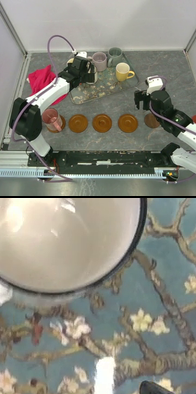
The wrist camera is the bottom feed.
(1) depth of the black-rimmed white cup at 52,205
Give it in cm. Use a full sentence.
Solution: The distance from the camera to the black-rimmed white cup at 52,205 is 28.5 cm.
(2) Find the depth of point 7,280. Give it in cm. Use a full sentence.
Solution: Measured from the camera, point 7,280 is 18.0 cm away.
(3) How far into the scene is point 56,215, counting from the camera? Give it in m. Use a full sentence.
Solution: The estimated depth of point 56,215 from the camera is 0.286 m.
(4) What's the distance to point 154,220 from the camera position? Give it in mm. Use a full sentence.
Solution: From the viewpoint of this photo, point 154,220 is 304 mm away.
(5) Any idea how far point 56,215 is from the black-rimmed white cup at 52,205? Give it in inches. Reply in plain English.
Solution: Straight-line distance, point 56,215 to the black-rimmed white cup at 52,205: 0.3 in.
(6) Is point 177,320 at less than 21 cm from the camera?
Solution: No
